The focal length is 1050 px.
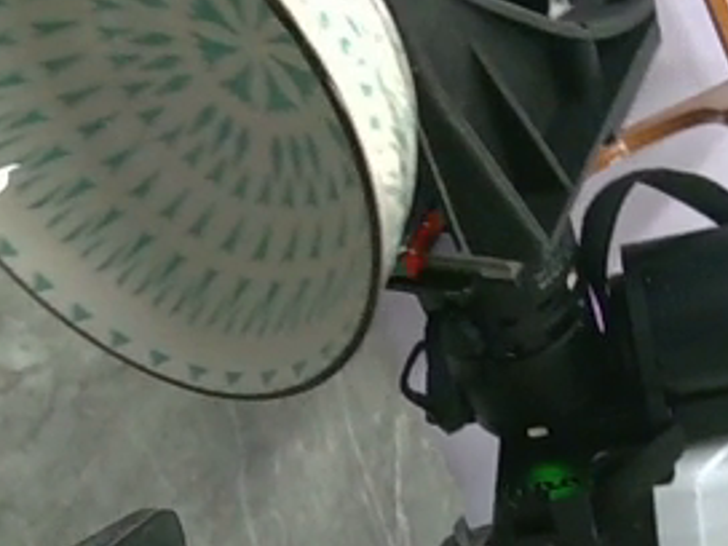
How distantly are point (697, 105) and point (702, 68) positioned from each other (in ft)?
0.262

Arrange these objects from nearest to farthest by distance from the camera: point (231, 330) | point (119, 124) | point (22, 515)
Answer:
1. point (231, 330)
2. point (119, 124)
3. point (22, 515)

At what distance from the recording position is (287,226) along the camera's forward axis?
0.241 metres

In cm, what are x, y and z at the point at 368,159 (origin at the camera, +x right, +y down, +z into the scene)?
(0.1, -1.8, 17.2)

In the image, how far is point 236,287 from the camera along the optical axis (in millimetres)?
241

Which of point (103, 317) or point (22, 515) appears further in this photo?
point (22, 515)

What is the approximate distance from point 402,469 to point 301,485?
0.137 meters

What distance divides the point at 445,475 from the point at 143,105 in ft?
1.746

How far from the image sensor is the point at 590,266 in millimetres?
363

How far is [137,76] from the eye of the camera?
25.1 cm

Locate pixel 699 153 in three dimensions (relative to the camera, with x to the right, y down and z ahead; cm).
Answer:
(22.9, -8.1, 71.1)

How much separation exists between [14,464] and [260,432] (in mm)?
175

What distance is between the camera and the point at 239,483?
513 millimetres

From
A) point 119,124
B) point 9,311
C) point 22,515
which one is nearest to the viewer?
point 119,124

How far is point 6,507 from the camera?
1.247 ft

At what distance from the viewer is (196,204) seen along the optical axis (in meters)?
0.253

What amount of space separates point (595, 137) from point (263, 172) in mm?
91

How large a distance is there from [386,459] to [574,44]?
1.408 feet

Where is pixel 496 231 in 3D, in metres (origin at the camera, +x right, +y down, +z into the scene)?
(0.033, -0.010, 0.257)

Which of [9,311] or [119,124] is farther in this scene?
[9,311]

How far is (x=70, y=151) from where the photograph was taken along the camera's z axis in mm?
252

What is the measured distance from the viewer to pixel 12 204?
24.5 cm
